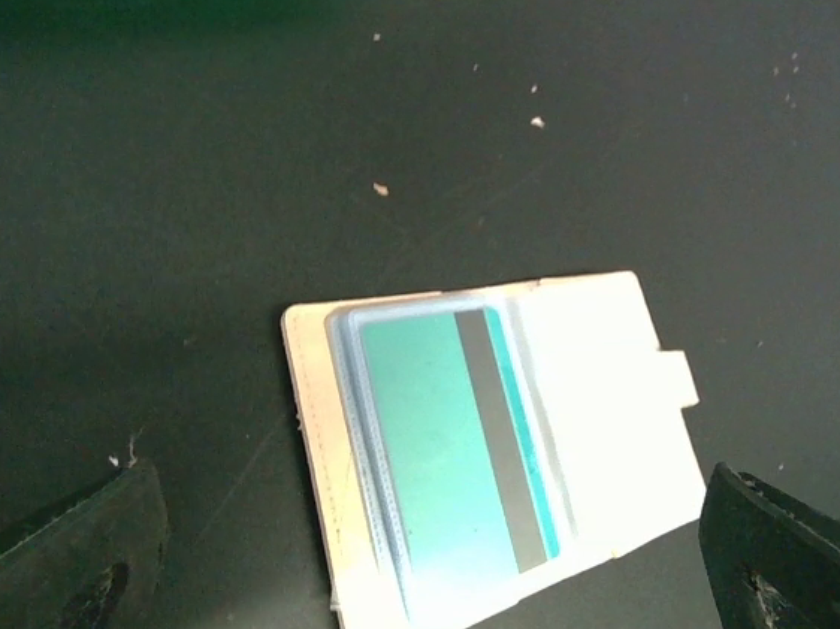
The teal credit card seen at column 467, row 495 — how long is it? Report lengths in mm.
87 mm
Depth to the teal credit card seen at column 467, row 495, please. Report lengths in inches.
7 in
